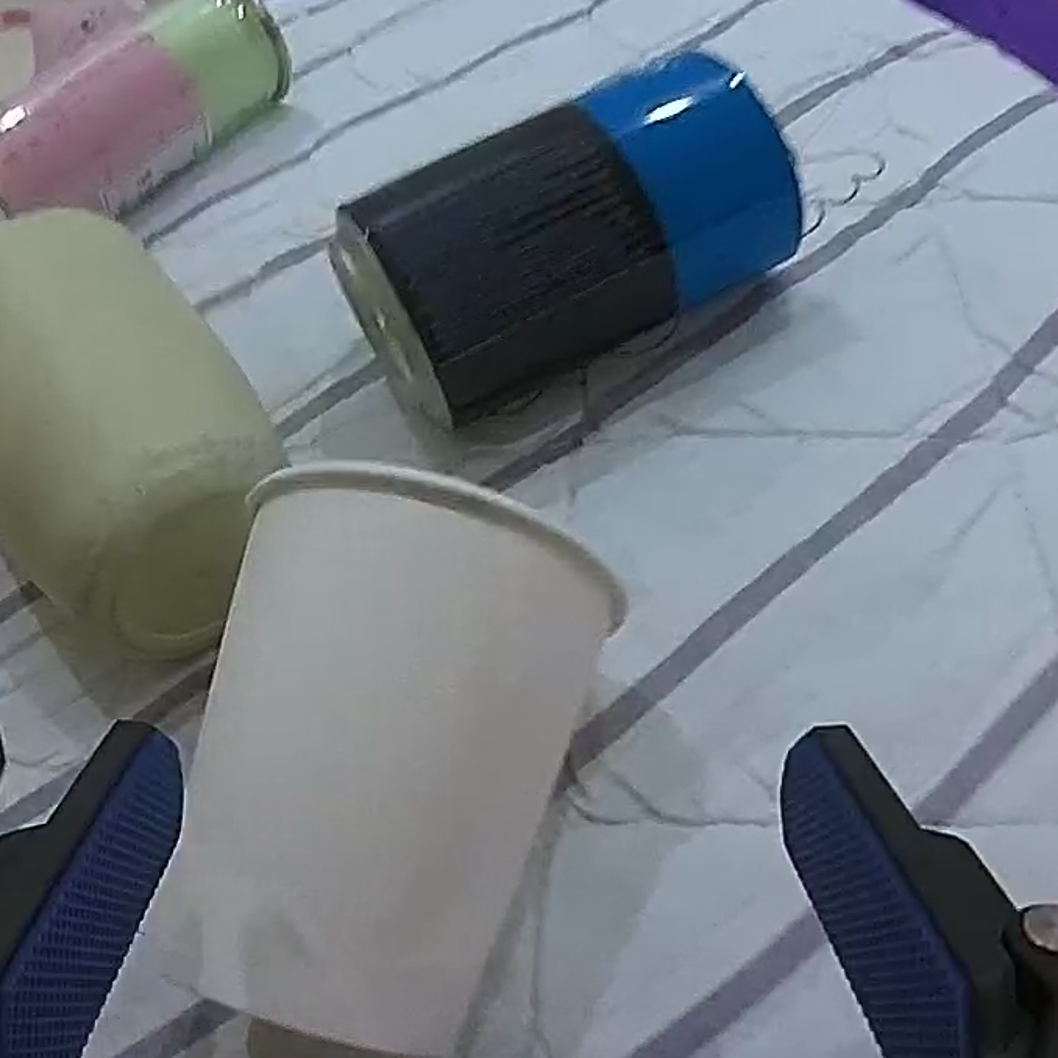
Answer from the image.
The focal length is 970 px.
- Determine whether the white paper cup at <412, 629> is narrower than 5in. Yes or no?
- Yes
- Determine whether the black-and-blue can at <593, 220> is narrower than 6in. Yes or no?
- Yes
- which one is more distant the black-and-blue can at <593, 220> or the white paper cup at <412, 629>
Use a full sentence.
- When the black-and-blue can at <593, 220> and the white paper cup at <412, 629> are compared by camera distance, the farther is the black-and-blue can.
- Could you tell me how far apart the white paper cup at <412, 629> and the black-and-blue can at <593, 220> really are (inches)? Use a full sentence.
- The estimated distance from the black-and-blue can at <593, 220> to the white paper cup at <412, 629> is 4.5in.
